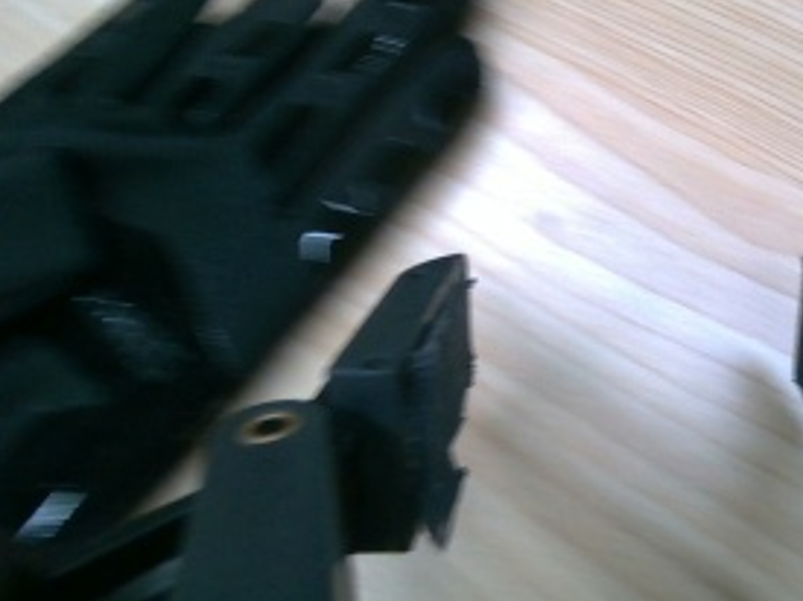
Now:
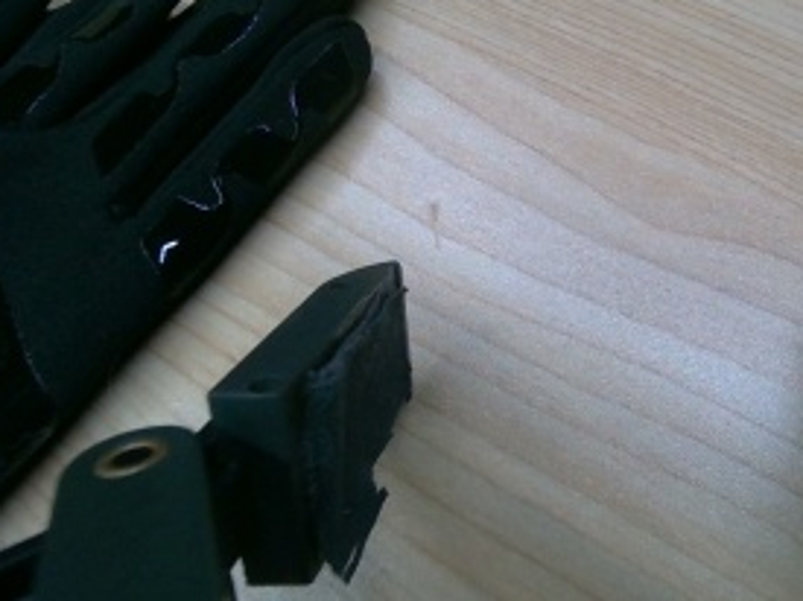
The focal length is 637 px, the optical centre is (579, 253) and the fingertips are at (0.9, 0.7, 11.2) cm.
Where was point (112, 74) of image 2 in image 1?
[266, 86]
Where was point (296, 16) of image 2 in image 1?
[423, 35]
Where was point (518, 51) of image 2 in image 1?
[623, 72]
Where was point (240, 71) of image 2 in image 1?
[378, 86]
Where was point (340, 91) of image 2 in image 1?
[455, 105]
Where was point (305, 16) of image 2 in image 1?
[430, 35]
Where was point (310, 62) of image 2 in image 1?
[432, 78]
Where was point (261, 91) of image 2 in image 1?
[393, 106]
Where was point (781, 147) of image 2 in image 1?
out of view
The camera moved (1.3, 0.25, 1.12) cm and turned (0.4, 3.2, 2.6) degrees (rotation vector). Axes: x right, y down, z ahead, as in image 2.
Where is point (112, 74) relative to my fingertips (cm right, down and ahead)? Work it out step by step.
Same point in image 1: (266, 86)
Lens distortion: small
Without the rotation = (266, 86) rotated by (-0.4, -3.2, -2.6) degrees = (214, 101)
Disparity in x = 214 - 112 = 102 px
Pixels from centre = 214 - 579 = -365 px
Depth = (focal length · move right - pixels from centre · move ahead) / disparity = (637 · 1.3 - (-365) · 1.12) / 102 = (828.1 - (-408.8)) / 102 = 1236.9 / 102 = 12.1 cm
Right of the camera ≈ -9.0 cm
Down from the camera ≈ -3.5 cm
Offset = (right, down, depth) - fingertips = (-9.0, -3.5, 12.1) - (0.9, 0.7, 11.2) = (-9.9, -4.2, 0.9) cm
Would the fingertips close on that exact spot? no
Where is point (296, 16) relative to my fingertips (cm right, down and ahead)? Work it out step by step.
Same point in image 1: (423, 35)
Lens distortion: small
Without the rotation = (423, 35) rotated by (-0.4, -3.2, -2.6) degrees = (375, 45)
Disparity in x = 375 - 296 = 79 px
Pixels from centre = 375 - 579 = -204 px
Depth = (focal length · move right - pixels from centre · move ahead) / disparity = (637 · 1.3 - (-204) · 1.12) / 79 = (828.1 - (-228.48)) / 79 = 1056.58 / 79 = 13.4 cm
Right of the camera = (x - centre x) · depth / focal length = (296 - 579) · 13.4 / 637 = -6.0 cm
Down from the camera = (y - centre y) · depth / focal length = (16 - 253) · 13.4 / 637 = -5.0 cm
Offset = (right, down, depth) - fingertips = (-6.0, -5.0, 13.4) - (0.9, 0.7, 11.2) = (-6.9, -5.7, 2.2) cm
Would the fingertips close on that exact spot? no
